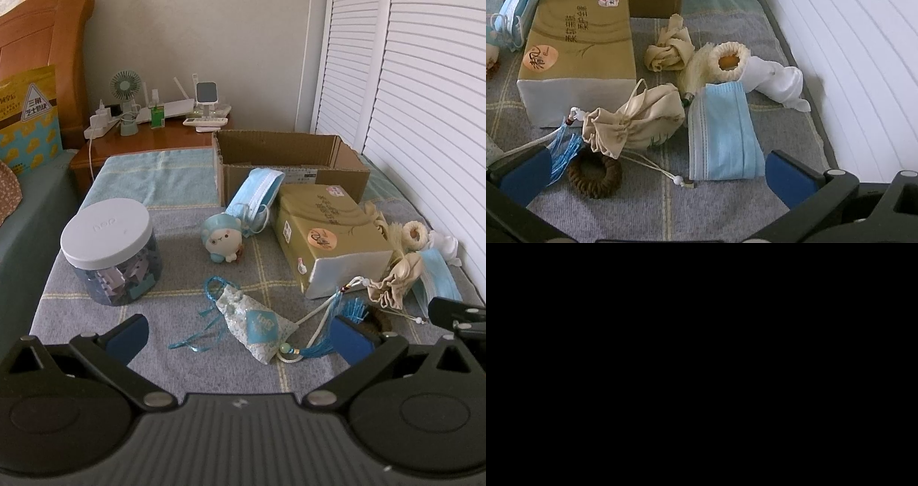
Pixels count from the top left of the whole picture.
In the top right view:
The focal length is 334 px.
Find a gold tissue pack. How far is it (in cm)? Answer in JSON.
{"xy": [578, 48], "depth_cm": 27.0}
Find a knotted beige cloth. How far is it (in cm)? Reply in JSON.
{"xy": [669, 48], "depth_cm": 32.9}
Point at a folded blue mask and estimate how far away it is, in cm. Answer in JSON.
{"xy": [722, 136], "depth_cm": 25.3}
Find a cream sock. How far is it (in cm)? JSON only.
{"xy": [729, 59], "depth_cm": 33.6}
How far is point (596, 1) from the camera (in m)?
0.324
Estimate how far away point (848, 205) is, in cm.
7.4
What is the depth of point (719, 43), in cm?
36.5
